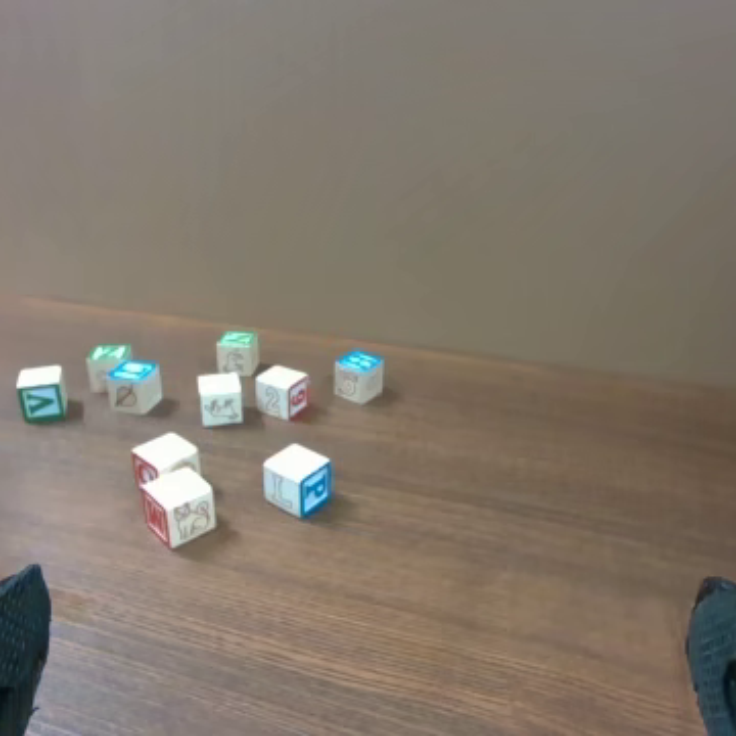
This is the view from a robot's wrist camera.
(1) How far is the blue-faced cube at column 297, row 469 displaced sideways from the gripper fingers?
Solution: My estimate is 1.8 inches to the left.
(2) Along the approach vector, what's the offset from the TCP to the blue-faced cube at column 297, row 469?
Solution: About 10.6 inches, forward only.
